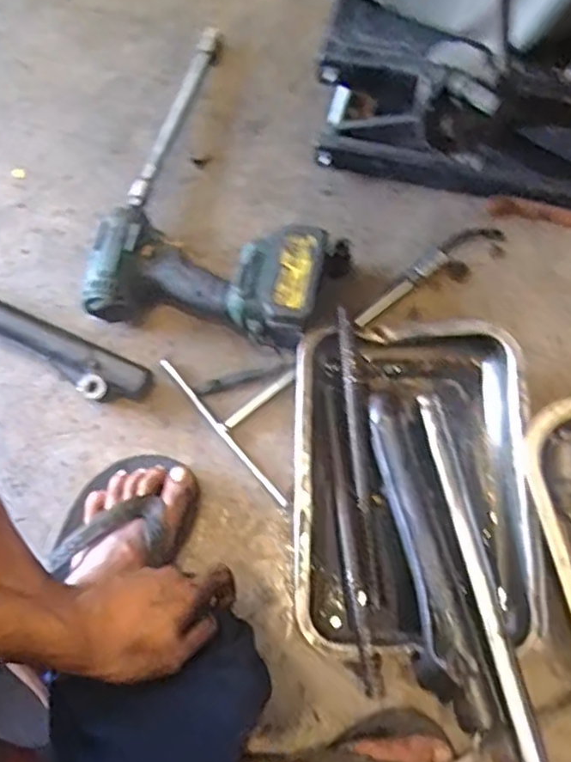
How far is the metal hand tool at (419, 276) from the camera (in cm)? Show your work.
Opposite edges: (354, 322), (499, 229)
Physical size parallel to the image plane ≈ 18.9 cm
Apparent size = sqrt((499 - 354)^2 + (322 - 229)^2) = 172 px
Focal length ≈ 680 px
Distance from the camera = focal length * physical size / apparent size = 680 * 18.9 / 172 = 74.7 cm
